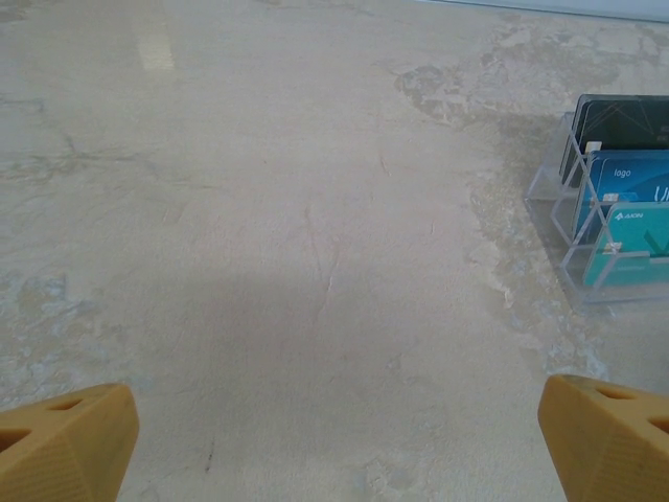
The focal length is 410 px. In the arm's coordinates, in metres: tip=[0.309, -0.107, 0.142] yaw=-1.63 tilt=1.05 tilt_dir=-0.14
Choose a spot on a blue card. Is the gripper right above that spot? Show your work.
Blue card: pixel (638, 224)
Where the gripper would land: (297, 462)
Gap right in the image ≈ 0.199 m
Gap up in the image ≈ 0.127 m
Image right, in the arm's axes = (cos(yaw), sin(yaw)) = (cos(-1.63), sin(-1.63)) = (-0.059, -0.998)
Image up, in the arm's axes = (-sin(yaw), cos(yaw)) = (0.998, -0.059)
Move = gap right × image right + gap up × image up = 0.199 × (-0.059, -0.998) + 0.127 × (0.998, -0.059) = (0.115, -0.206) m
Target = tip + move = (0.309, -0.107) + (0.115, -0.206) = (0.424, -0.313) m
Length of the move = √(0.115² + (-0.206)²) = 0.236 m
Lined up (within 0.02 m)? 0.236 ≥ 0.02, so no
